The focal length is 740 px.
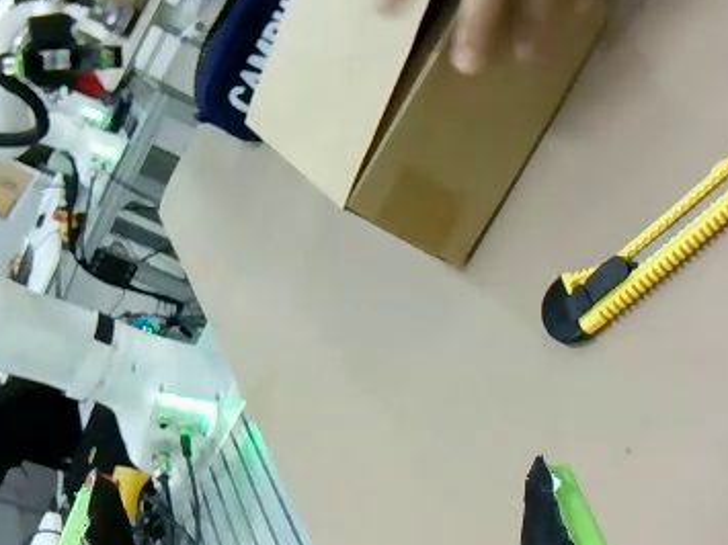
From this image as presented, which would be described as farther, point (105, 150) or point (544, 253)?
point (105, 150)

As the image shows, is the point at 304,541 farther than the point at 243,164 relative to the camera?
No

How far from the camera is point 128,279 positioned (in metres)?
2.45

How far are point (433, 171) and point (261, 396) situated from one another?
270 mm

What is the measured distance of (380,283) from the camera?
0.51m

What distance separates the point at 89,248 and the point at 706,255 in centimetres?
224.2

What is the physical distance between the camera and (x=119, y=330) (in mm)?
910

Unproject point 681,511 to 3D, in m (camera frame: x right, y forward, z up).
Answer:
(0.127, 0.267, -0.094)

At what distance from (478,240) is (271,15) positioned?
0.44 meters

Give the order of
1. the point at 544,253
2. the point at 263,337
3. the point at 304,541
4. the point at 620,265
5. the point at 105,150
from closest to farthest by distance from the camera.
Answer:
the point at 620,265 → the point at 544,253 → the point at 263,337 → the point at 304,541 → the point at 105,150

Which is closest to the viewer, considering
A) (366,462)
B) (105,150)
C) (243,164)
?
(366,462)

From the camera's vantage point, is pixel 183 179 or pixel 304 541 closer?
pixel 304 541

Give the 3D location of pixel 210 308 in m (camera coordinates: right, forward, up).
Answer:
(-0.159, 0.759, -0.037)

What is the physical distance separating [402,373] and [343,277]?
125mm

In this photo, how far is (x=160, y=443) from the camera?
94.0cm

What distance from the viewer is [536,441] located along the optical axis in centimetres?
34.5

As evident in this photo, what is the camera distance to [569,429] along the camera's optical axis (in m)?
0.33

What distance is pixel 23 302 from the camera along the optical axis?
2.613 ft

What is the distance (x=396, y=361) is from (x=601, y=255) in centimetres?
16.0

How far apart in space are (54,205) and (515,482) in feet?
8.87

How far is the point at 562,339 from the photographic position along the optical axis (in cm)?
34.8

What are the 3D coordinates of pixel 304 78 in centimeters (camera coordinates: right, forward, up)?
(-3.7, 46.8, 12.5)

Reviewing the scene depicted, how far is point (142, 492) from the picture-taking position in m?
1.00
